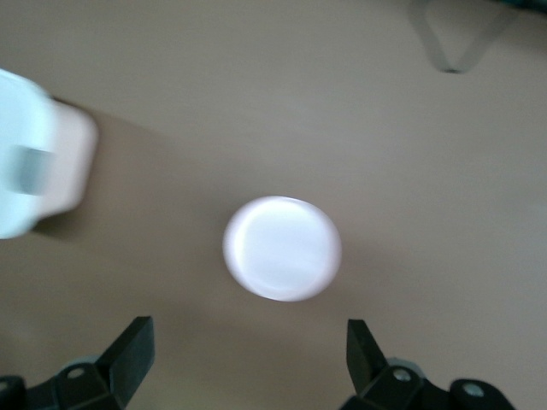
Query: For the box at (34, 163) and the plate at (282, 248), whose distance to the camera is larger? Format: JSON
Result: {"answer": "plate"}
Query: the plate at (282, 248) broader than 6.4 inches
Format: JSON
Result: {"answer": true}
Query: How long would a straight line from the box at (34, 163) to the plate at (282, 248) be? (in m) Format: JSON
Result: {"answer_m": 0.398}
